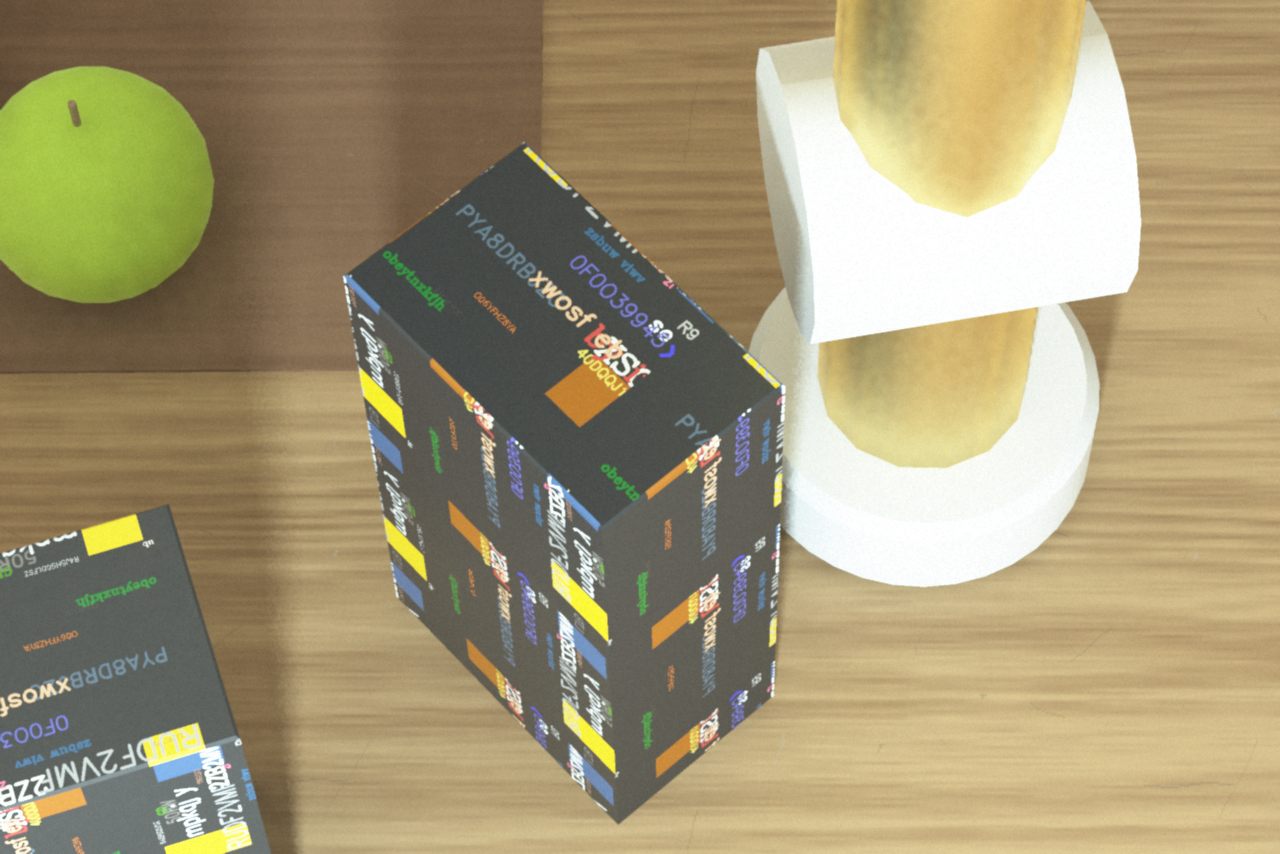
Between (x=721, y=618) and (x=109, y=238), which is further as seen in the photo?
(x=109, y=238)

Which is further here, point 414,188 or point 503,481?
point 414,188

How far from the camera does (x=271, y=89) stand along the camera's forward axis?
113.1 centimetres

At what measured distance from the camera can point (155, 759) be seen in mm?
842

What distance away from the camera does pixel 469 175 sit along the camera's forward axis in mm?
1114

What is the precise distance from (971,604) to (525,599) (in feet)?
0.524

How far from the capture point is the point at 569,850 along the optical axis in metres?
1.005

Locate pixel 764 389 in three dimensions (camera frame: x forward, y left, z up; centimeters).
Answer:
(87.2, -3.0, 0.9)

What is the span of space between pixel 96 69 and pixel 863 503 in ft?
0.858

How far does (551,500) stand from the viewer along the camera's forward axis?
0.871 meters

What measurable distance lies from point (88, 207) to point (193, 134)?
4.3cm

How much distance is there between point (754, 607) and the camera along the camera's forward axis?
0.965 metres

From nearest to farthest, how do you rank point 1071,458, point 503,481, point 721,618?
point 503,481 < point 721,618 < point 1071,458

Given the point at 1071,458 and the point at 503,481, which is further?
the point at 1071,458

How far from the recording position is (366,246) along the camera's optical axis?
3.615ft

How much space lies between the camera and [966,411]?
997 millimetres

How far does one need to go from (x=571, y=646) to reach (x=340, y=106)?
0.852ft

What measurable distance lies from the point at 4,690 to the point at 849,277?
23.3cm

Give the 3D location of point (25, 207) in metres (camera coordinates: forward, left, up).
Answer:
(1.045, 0.178, 0.063)

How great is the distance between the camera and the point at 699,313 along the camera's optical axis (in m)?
0.883

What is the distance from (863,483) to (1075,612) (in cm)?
7.5

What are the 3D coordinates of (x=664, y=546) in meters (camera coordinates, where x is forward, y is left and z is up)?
(0.889, -0.006, -0.029)

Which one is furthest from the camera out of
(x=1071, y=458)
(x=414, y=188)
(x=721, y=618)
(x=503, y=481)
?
(x=414, y=188)
